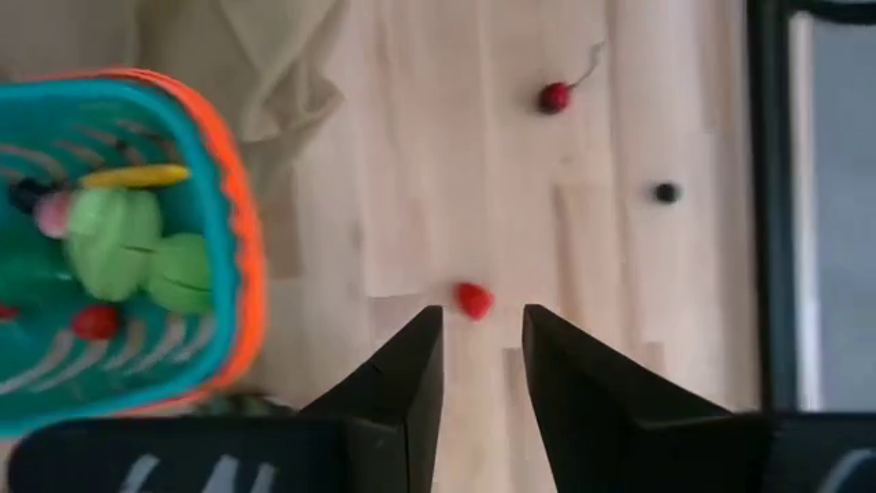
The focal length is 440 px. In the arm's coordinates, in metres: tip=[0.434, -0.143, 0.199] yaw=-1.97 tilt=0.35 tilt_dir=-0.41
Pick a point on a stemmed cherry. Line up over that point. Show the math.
Stemmed cherry: pixel (556, 95)
Where the gripper would land: (459, 270)
Offset right in the image ≈ 0.062 m
Offset up in the image ≈ 0.117 m
Image right, in the arm's axes = (cos(yaw), sin(yaw)) = (cos(-1.97), sin(-1.97)) = (-0.389, -0.921)
Image up, in the arm's axes = (-sin(yaw), cos(yaw)) = (0.921, -0.389)
Move = offset right * image right + offset up * image up = 0.062 * (-0.389, -0.921) + 0.117 * (0.921, -0.389) = (0.084, -0.103) m
New position = tip + move = (0.434, -0.143) + (0.084, -0.103) = (0.518, -0.246) m
Distance to move = sqrt(0.084^2 + (-0.103)^2) = 0.133 m
Lined up before the move (within 0.02 m)? 0.133 >= 0.02, so no
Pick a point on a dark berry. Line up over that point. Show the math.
Dark berry: pixel (668, 192)
Where the gripper would land: (459, 270)
Offset right in the image ≈ 0.143 m
Offset up in the image ≈ 0.055 m
Image right, in the arm's axes = (cos(yaw), sin(yaw)) = (cos(-1.97), sin(-1.97)) = (-0.389, -0.921)
Image up, in the arm's axes = (-sin(yaw), cos(yaw)) = (0.921, -0.389)
Move = offset right * image right + offset up * image up = 0.143 * (-0.389, -0.921) + 0.055 * (0.921, -0.389) = (-0.005, -0.153) m
New position = tip + move = (0.434, -0.143) + (-0.005, -0.153) = (0.429, -0.296) m
Distance to move = sqrt((-0.005)^2 + (-0.153)^2) = 0.153 m
Lined up before the move (within 0.02 m)? 0.153 >= 0.02, so no
